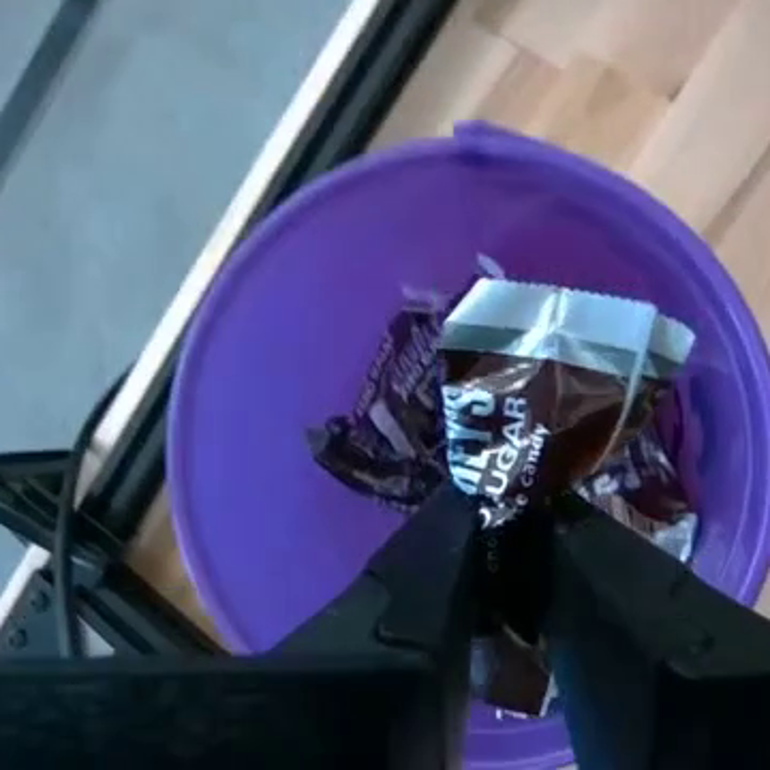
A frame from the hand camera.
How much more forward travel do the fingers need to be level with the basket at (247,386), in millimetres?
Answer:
~87 millimetres.
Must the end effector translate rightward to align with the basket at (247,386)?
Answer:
Nope.
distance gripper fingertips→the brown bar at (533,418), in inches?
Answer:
~0.9 inches.
